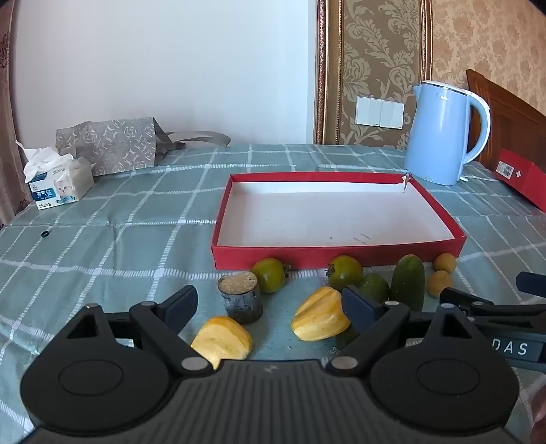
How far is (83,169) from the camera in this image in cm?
44.3

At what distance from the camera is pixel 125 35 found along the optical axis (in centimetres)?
57.8

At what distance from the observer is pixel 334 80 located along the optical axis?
0.649 meters

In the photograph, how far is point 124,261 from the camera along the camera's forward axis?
0.281 m

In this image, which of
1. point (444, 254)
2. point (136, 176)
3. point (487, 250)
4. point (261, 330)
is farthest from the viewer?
point (136, 176)

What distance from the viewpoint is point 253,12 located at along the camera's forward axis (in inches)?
23.44

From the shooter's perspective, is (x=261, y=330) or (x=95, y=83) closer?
(x=261, y=330)

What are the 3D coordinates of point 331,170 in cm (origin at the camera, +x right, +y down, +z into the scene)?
(12.9, -12.0, 52.0)

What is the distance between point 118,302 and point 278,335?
170 mm

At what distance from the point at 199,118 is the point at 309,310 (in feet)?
2.544

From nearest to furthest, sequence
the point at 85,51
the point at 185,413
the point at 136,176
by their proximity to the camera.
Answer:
the point at 185,413, the point at 136,176, the point at 85,51

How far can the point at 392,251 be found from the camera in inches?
10.24

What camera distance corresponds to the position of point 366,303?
0.108 m

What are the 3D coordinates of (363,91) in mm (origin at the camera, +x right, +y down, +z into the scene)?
(293, -423, 677)

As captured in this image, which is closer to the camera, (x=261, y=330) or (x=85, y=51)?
(x=261, y=330)

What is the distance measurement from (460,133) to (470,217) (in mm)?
218

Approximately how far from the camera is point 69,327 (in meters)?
0.066

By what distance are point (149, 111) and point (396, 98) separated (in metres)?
0.833

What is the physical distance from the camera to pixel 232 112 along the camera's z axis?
0.781 metres

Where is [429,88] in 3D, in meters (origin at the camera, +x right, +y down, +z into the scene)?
(0.360, -0.314, 0.431)

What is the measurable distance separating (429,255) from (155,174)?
0.535 meters

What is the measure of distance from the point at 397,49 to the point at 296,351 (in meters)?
0.873

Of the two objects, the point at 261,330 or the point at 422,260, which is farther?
the point at 422,260
